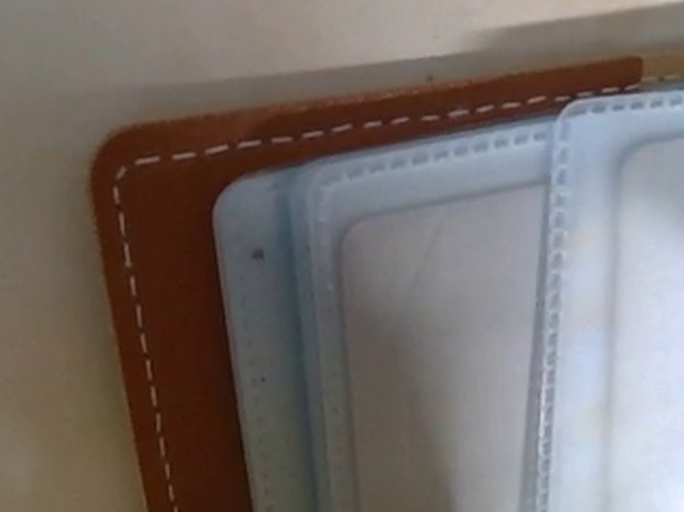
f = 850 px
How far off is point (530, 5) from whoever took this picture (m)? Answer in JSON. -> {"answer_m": 0.086}
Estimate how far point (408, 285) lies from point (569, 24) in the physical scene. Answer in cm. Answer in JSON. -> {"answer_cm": 3.3}
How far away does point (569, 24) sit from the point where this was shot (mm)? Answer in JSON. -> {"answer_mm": 89}
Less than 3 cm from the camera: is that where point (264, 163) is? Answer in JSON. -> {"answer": false}
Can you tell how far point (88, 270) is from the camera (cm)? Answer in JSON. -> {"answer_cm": 7.9}
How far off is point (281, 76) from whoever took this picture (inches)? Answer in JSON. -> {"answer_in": 3.1}
